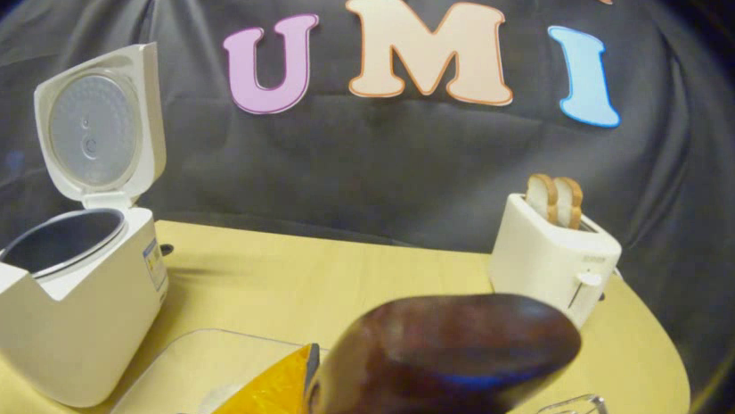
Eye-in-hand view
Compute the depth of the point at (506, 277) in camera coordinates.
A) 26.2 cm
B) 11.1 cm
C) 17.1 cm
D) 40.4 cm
D

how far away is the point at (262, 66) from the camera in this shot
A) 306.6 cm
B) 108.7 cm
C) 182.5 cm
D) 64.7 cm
D

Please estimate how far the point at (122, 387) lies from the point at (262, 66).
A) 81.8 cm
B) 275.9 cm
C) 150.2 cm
A

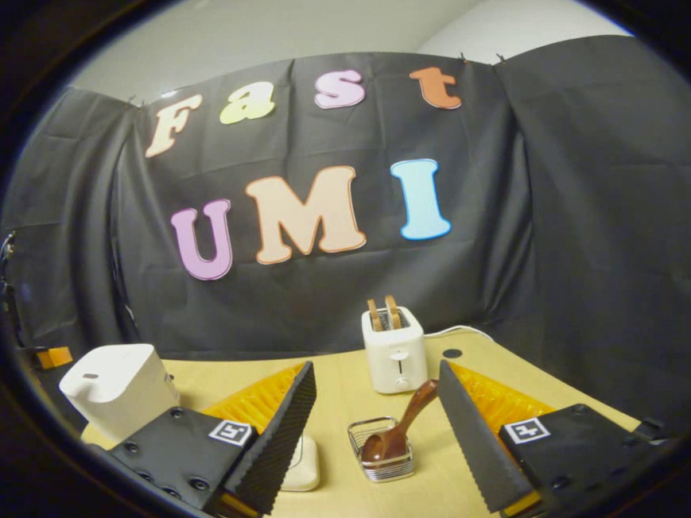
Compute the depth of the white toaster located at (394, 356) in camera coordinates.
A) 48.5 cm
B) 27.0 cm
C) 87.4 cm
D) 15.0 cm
A

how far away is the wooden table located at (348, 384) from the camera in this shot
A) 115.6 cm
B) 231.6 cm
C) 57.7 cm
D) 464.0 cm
C

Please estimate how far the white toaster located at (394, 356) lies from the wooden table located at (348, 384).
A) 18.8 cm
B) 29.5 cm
A

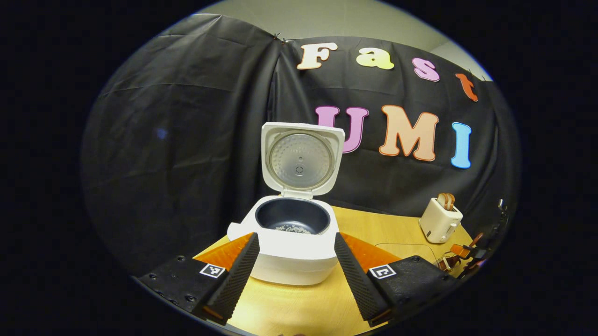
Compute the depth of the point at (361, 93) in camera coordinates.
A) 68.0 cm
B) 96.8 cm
A

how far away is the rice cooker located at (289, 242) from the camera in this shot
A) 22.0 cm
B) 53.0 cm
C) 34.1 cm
A

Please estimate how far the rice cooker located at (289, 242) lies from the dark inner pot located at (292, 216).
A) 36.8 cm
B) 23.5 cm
B

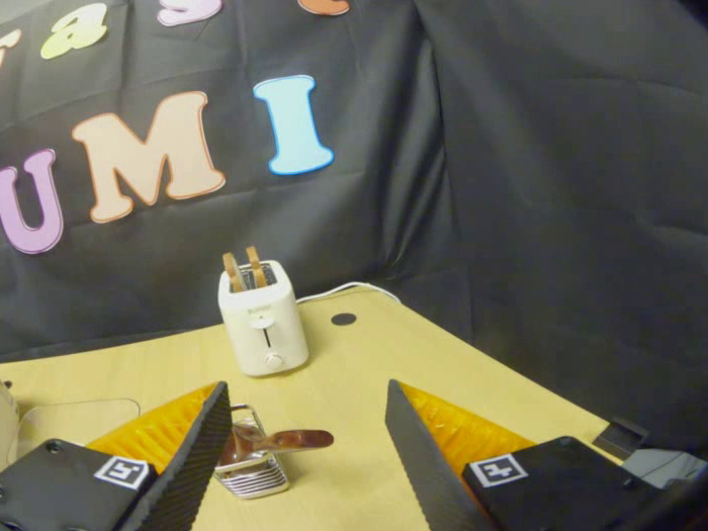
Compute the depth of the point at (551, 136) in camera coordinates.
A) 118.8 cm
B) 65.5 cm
B

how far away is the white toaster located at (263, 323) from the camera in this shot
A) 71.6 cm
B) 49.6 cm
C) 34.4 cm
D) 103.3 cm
B

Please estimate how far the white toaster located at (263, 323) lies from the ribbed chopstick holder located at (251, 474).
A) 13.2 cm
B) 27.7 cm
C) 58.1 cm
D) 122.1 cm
B

